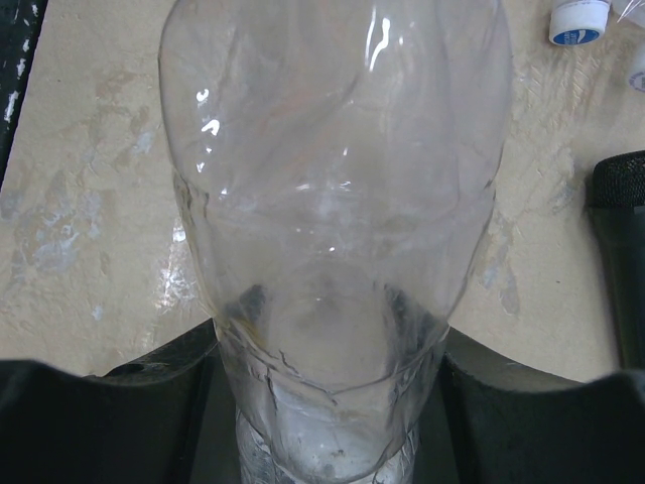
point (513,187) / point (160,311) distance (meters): 0.24
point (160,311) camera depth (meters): 0.25
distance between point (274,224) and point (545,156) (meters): 0.19
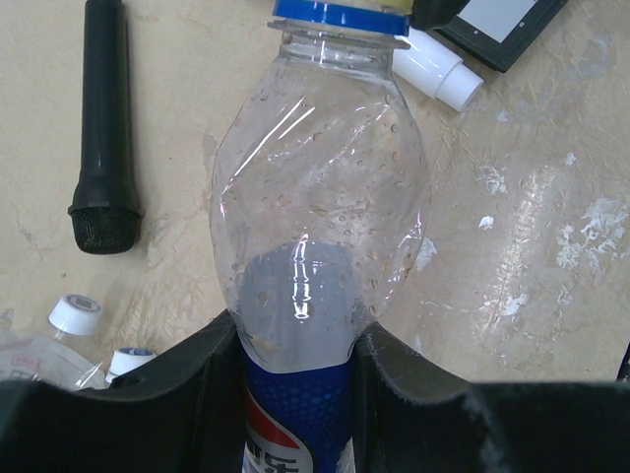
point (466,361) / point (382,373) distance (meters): 0.21
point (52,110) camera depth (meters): 0.35
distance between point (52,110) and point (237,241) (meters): 0.37
